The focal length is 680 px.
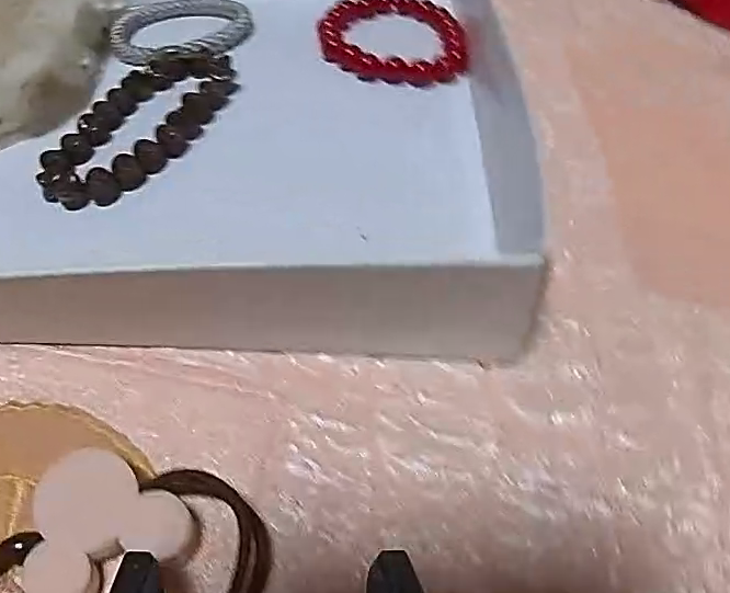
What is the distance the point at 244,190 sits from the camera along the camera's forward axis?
0.19 metres

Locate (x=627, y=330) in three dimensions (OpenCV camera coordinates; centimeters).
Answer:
(6.7, 0.7, 16.2)

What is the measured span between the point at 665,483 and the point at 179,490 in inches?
4.15

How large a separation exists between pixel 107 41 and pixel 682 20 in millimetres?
261

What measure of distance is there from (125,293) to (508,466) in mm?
90

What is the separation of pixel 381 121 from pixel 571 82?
0.260 ft

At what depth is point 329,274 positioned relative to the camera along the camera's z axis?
0.13 meters

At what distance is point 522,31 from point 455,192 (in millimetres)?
119

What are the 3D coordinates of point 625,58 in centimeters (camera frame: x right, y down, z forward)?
(10.7, -9.8, 24.9)

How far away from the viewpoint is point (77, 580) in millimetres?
114

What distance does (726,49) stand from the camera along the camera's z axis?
0.28 m

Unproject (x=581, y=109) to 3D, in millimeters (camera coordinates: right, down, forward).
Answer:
(78, -68, 227)

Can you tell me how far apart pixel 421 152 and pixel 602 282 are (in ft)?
0.23

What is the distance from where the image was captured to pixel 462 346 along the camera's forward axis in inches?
5.96

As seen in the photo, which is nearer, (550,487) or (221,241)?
(550,487)

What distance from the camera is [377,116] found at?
219mm

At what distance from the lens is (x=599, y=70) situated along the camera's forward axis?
24.4 cm

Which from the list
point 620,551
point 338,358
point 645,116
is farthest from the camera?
point 645,116

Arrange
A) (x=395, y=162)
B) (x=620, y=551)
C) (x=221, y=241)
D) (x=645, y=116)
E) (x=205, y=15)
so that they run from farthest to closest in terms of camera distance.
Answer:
(x=205, y=15)
(x=645, y=116)
(x=395, y=162)
(x=221, y=241)
(x=620, y=551)

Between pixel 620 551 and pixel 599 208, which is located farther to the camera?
pixel 599 208

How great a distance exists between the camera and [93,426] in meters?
0.14

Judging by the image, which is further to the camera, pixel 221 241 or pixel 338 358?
pixel 221 241

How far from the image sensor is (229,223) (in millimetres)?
184
